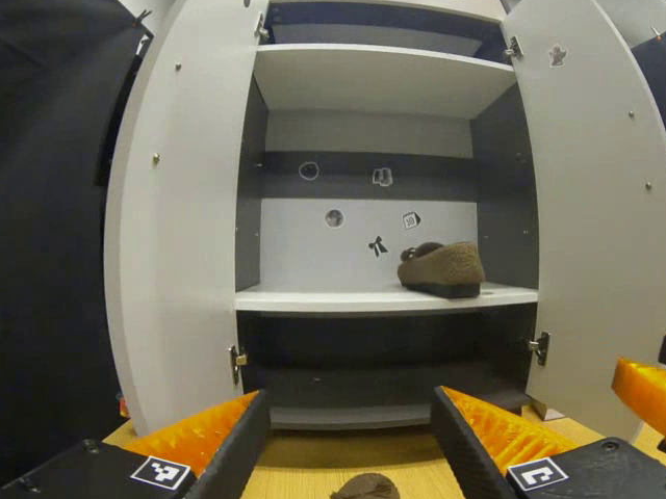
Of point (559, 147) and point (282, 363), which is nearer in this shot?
point (559, 147)

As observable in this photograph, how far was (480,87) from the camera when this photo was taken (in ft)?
1.856

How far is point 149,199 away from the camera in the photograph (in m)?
0.227

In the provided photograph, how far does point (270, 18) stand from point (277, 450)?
1.004 m

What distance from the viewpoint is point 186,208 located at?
305mm

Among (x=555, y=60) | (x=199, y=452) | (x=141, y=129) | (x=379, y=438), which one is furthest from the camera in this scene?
(x=379, y=438)

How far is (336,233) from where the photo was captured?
721 mm

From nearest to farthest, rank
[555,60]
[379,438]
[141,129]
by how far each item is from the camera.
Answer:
[141,129], [555,60], [379,438]

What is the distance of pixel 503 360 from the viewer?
0.582m

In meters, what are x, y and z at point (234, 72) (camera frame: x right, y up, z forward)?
(-0.150, 0.292, 0.409)

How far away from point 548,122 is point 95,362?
48.00 inches

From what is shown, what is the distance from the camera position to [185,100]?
0.268m

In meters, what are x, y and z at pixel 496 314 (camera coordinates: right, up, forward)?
(0.338, -0.156, 0.621)

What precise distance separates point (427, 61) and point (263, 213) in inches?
19.25

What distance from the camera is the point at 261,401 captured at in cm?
14.9

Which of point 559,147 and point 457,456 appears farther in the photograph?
point 559,147

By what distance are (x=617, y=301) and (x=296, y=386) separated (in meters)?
0.550

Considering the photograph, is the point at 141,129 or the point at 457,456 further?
the point at 141,129

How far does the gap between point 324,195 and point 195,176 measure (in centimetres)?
41.9

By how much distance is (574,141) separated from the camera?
15.28 inches

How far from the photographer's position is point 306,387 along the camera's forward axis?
1.856 feet

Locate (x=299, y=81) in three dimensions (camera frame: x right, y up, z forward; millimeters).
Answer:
(-76, 387, 598)

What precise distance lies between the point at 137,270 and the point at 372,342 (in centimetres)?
57.6
